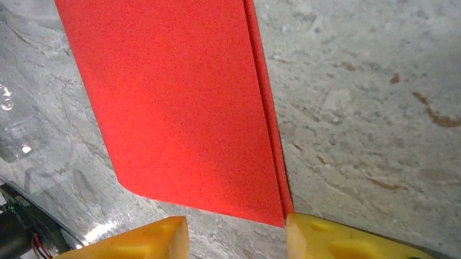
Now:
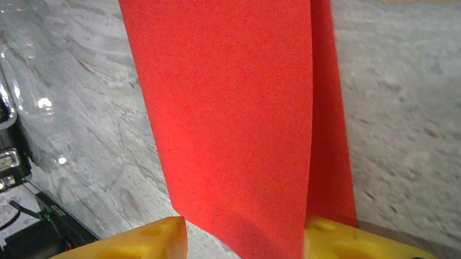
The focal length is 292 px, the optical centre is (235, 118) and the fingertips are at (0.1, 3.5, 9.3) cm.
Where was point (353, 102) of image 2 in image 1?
[271, 41]
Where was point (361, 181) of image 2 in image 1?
[288, 131]
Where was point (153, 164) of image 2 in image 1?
[97, 139]
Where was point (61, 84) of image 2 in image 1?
[3, 60]
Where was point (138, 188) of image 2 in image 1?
[89, 167]
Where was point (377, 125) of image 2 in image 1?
[296, 64]
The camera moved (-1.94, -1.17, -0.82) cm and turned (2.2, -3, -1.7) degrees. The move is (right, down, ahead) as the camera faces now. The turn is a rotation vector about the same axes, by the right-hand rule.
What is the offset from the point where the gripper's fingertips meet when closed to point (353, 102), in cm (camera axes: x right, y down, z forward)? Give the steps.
In image 1: (271, 41)
Lens distortion: small
Without the rotation = (271, 41) rotated by (-2.2, 3, 1.7) degrees = (288, 54)
Shift in x = 288 - 353 = -65 px
Pixels from centre = 288 - 235 = 53 px
Depth = (focal length * move right - pixels from centre * move ahead) / shift = (292 * (-1.94) - 53 * (-0.82)) / (-65) = (-566.48 - (-43.46)) / (-65) = -523.02 / (-65) = 8.0 cm
Right of the camera = (x - centre x) * depth / focal length = (353 - 235) * 8.0 / 292 = 3.2 cm
Down from the camera = (y - centre y) * depth / focal length = (102 - 118) * 8.0 / 292 = -0.4 cm
Offset = (right, down, depth) - fingertips = (3.2, -0.4, 8.0) - (0.1, 3.5, 9.3) = (3.1, -3.9, -1.3) cm
Between the fingers? no
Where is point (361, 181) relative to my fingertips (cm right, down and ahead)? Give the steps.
In image 1: (288, 131)
Lens distortion: small
Without the rotation = (288, 131) rotated by (-2.2, 3, 1.7) degrees = (304, 144)
Shift in x = 304 - 361 = -57 px
Pixels from centre = 304 - 235 = 69 px
Depth = (focal length * move right - pixels from centre * move ahead) / shift = (292 * (-1.94) - 69 * (-0.82)) / (-57) = (-566.48 - (-56.58)) / (-57) = -509.9 / (-57) = 8.9 cm
Right of the camera = (x - centre x) * depth / focal length = (361 - 235) * 8.9 / 292 = 3.8 cm
Down from the camera = (y - centre y) * depth / focal length = (181 - 118) * 8.9 / 292 = 1.9 cm
Offset = (right, down, depth) - fingertips = (3.8, 1.9, 8.9) - (0.1, 3.5, 9.3) = (3.7, -1.6, -0.4) cm
Between the fingers? maybe
